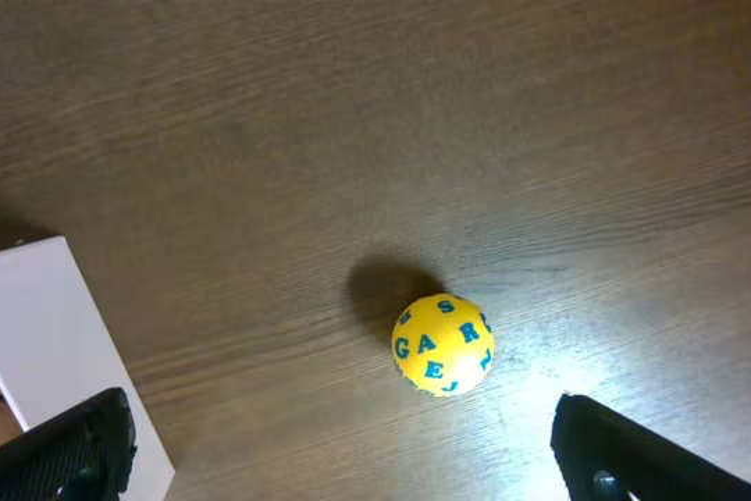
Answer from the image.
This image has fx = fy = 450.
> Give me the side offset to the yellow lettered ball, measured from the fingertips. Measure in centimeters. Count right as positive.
+5.5
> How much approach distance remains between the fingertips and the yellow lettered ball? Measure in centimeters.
14.8
